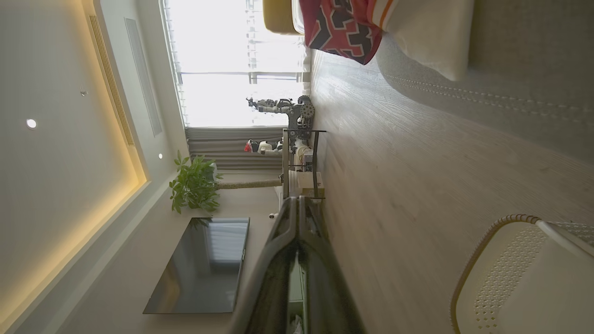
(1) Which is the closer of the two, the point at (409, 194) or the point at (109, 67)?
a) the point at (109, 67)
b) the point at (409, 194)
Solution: b)
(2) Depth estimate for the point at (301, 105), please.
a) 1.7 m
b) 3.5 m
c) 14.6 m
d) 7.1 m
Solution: b)
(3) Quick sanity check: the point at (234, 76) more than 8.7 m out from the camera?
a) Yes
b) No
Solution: b)
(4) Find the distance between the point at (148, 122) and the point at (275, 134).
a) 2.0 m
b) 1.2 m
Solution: a)
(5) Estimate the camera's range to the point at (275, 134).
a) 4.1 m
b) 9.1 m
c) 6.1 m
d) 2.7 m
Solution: a)
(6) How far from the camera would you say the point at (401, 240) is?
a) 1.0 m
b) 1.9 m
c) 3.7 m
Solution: a)
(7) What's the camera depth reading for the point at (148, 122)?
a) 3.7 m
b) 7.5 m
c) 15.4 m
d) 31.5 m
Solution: a)
